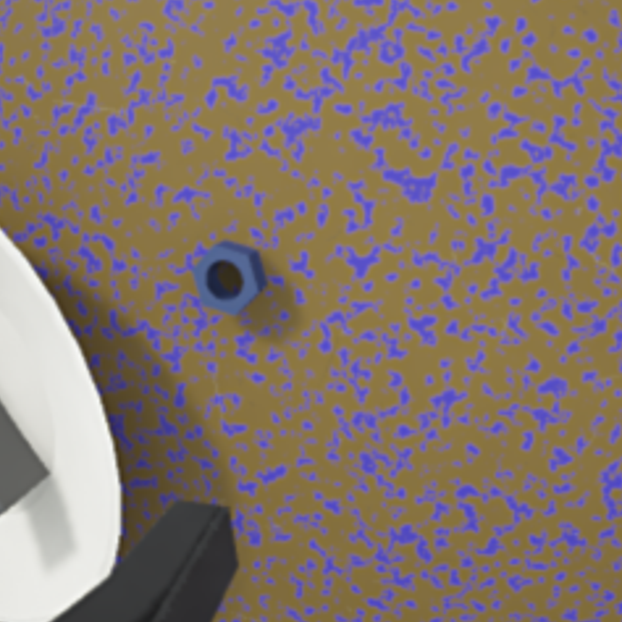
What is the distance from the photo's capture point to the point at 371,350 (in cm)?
17.0

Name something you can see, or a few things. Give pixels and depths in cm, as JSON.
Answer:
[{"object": "nut", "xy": [211, 276], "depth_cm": 17.0}, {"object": "plate", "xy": [11, 355], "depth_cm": 19.5}]

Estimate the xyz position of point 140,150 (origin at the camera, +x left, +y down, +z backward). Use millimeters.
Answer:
(47, -42, -172)

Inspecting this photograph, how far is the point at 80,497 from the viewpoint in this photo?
19.2cm

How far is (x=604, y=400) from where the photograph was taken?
15.9 cm

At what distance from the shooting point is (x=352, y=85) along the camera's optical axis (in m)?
0.15

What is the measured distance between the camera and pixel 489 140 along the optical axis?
0.490 feet

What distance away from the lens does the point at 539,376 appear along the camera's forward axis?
16.1 cm

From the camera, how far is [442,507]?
0.583 ft

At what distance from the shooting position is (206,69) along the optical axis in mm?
162
